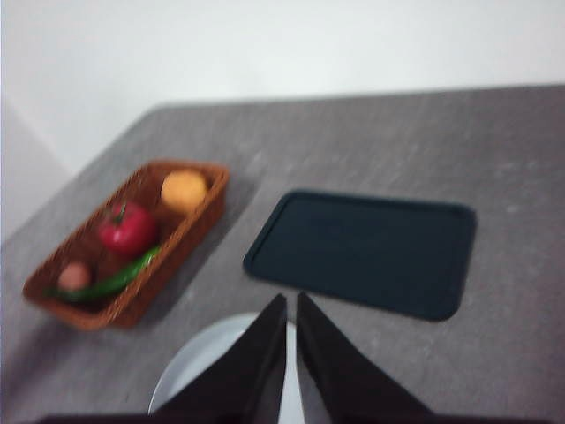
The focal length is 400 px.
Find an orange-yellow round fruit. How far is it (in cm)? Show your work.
Pixel: (183, 190)
Edge pixels: (174, 210), (192, 172)
Apparent size = √((192 - 174)² + (210 - 172)²) = 42 px
Physical size ≈ 6.4 cm
Depth = focal length × physical size / apparent size = 400 × 6.4 / 42 = 61.0 cm
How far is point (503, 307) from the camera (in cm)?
39.3
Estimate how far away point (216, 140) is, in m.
0.798
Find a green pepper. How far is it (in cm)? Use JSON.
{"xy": [116, 283], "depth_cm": 52.5}
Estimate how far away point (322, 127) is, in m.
0.714
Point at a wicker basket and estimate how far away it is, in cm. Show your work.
Pixel: (181, 233)
Edge pixels: (63, 320), (213, 164)
Apparent size = √((213 - 63)² + (320 - 164)²) = 216 px
Physical size ≈ 28.7 cm
Depth = focal length × physical size / apparent size = 400 × 28.7 / 216 = 53.1 cm
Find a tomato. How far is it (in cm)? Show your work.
Pixel: (128, 231)
Edge pixels: (115, 251), (145, 209)
Apparent size = √((145 - 115)² + (251 - 209)²) = 52 px
Physical size ≈ 7.2 cm
Depth = focal length × physical size / apparent size = 400 × 7.2 / 52 = 55.4 cm
